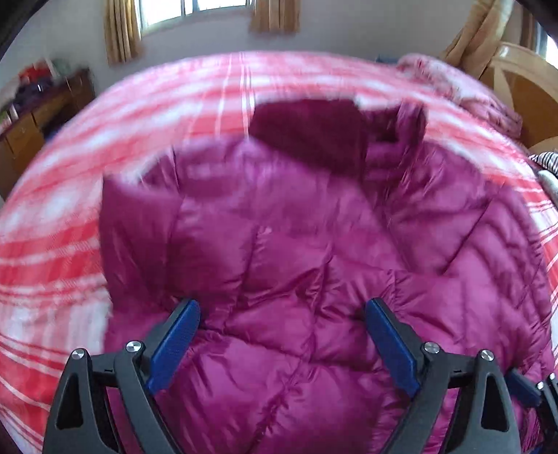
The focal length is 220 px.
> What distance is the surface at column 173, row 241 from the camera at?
11.5 cm
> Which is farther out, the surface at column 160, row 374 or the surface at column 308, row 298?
the surface at column 308, row 298
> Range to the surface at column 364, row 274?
12.3 cm
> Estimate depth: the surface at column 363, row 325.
11.0 cm
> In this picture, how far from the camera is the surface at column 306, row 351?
10.3 cm
